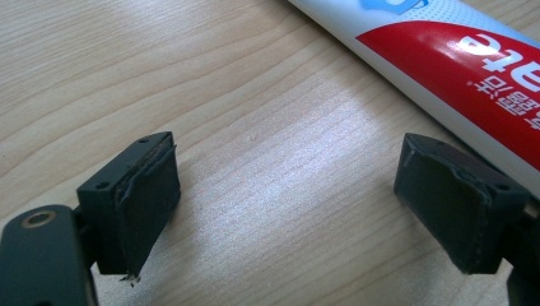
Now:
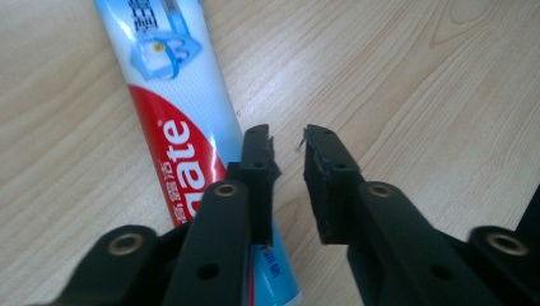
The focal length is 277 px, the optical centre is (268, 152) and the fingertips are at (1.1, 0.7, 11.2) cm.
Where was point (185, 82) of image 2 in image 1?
[440, 3]
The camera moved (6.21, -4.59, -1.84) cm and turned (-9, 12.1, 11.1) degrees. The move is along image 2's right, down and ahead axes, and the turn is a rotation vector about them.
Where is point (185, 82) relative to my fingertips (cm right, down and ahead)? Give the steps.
Match in image 1: (440, 3)
Lens distortion: small
Corrected for the turn = (440, 3) rotated by (9, -12.1, -11.1) degrees = (346, -67)
Shift in x = 346 − 185 = 161 px
Pixels from centre = 346 − 268 = 78 px
Depth = (focal length × move right − pixels from centre × move ahead) / shift = (277 × 6.21 − 78 × (-1.84)) / 161 = (1720.17 − (-143.52)) / 161 = 1863.69 / 161 = 11.6 cm
Right of the camera = (x − centre x) × depth / focal length = (185 − 268) × 11.6 / 277 = -3.5 cm
Down from the camera = (y − centre y) × depth / focal length = (82 − 152) × 11.6 / 277 = -2.9 cm
From the fingertips = (right, down, depth) − fingertips = (-3.5, -2.9, 11.6) − (1.1, 0.7, 11.2) = (-4.6, -3.6, 0.4) cm
Between the fingers? no
